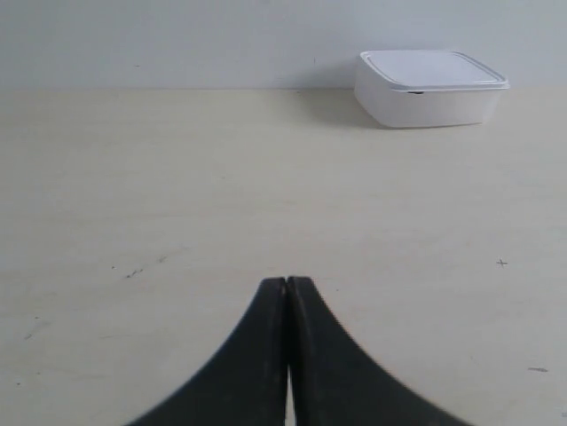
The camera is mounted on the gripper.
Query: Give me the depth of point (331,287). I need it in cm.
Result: That's 35.5cm.
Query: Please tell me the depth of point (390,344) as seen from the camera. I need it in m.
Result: It's 0.317m away.
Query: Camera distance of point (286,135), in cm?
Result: Roughly 54.8cm from the viewpoint.
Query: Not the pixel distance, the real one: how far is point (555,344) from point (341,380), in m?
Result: Roughly 0.330m.
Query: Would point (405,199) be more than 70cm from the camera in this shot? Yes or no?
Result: No.
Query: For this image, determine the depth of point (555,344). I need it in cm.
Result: Depth: 33.1cm.
